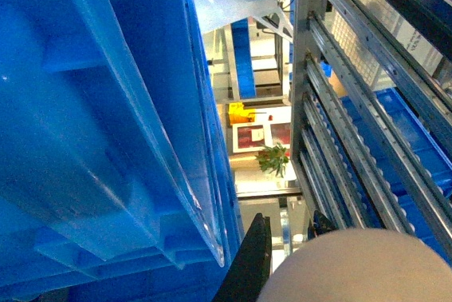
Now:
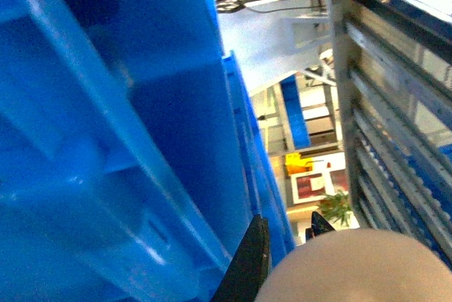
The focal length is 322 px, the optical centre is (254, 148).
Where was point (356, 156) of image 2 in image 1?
[303, 111]
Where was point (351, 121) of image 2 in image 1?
[303, 74]
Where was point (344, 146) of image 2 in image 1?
[292, 99]
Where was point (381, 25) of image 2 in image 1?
out of view
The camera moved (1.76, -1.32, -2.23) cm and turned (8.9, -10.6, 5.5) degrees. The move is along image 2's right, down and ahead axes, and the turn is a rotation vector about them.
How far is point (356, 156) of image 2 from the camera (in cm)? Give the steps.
Same point in image 1: (303, 111)
Lens distortion: small
Corrected for the turn = (303, 111) rotated by (-8.9, 10.6, -5.5) degrees = (364, 153)
Disparity in x = 364 - 356 = 8 px, too small to triangulate
Depth ≈ 108.7 cm
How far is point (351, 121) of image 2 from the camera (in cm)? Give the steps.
Same point in image 1: (303, 74)
Lens distortion: small
Corrected for the turn = (303, 74) rotated by (-8.9, 10.6, -5.5) degrees = (359, 116)
Disparity in x = 359 - 351 = 8 px, too small to triangulate
Depth ≈ 102.3 cm
